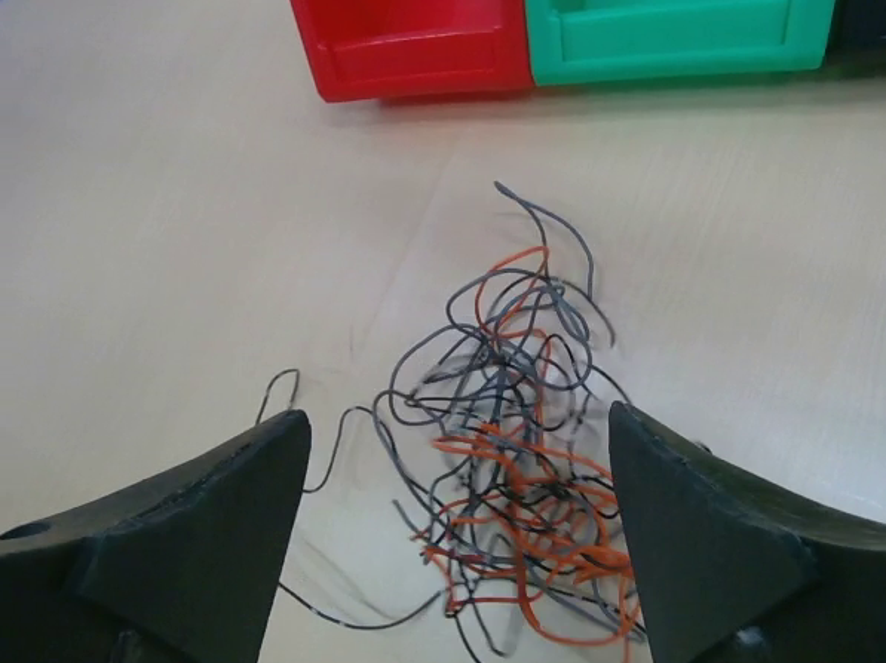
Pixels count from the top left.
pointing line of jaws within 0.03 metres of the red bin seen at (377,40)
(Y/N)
N
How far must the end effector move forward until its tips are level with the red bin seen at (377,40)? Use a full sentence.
Measured along the approach axis, the fingertips are short of the red bin seen at (377,40) by 8.7 inches.
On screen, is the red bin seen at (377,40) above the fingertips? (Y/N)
Y.
